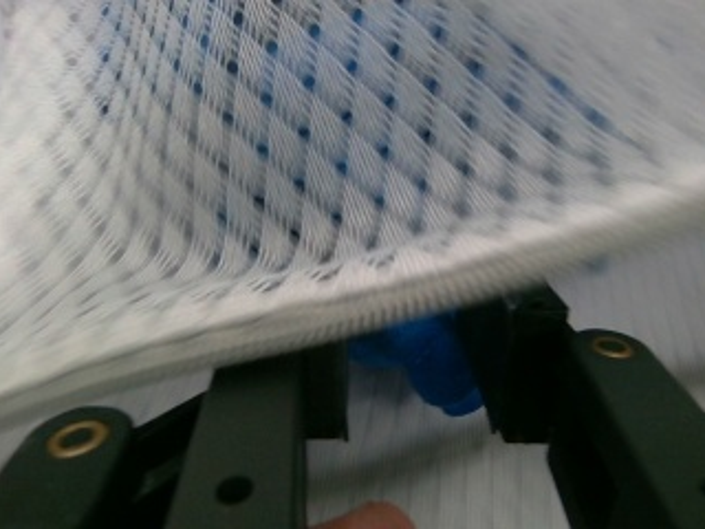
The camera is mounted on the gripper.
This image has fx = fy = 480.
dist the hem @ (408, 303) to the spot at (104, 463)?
0.046 m
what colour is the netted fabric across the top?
the netted fabric is white.
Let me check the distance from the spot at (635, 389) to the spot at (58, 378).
0.084 m
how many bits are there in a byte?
eight bits
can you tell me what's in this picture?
a piece of white mesh fabric with a thick stitched edge hangs over a dark gripper, with something bright blue partly hidden beneath it.
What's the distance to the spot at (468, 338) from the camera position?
0.092 m
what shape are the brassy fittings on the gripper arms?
round, like rings
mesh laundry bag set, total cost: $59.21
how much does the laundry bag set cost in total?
$59.21
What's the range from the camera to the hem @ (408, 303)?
0.075 m
